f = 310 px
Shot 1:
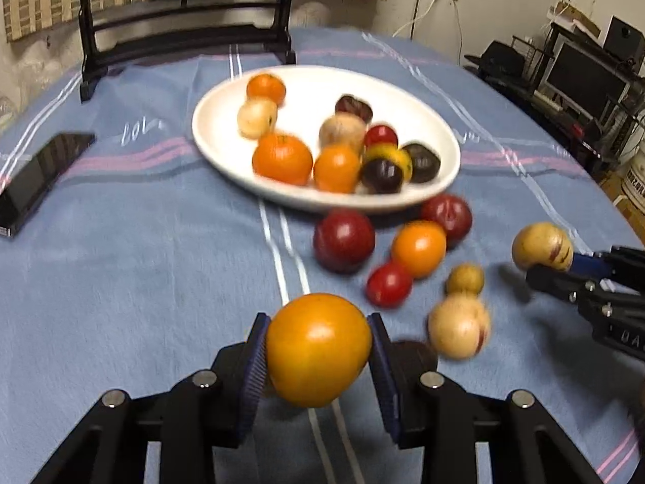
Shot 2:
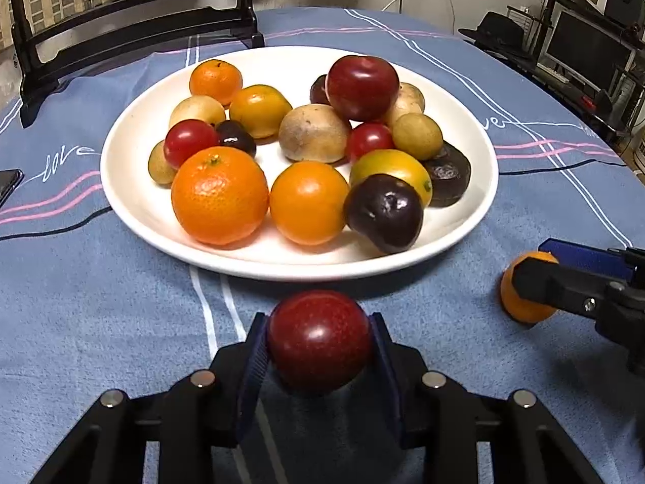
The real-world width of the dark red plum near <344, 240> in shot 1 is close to 37 millimeters.
